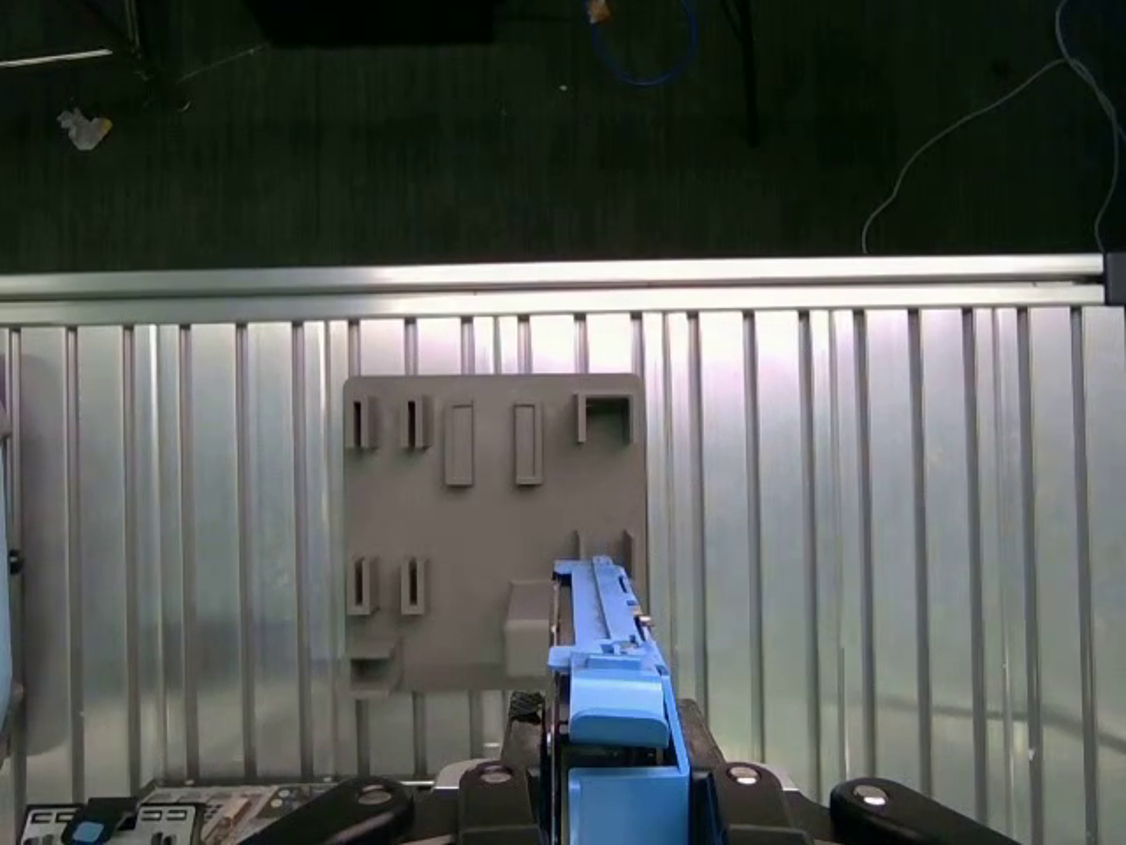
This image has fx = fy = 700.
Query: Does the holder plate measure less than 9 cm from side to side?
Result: nope
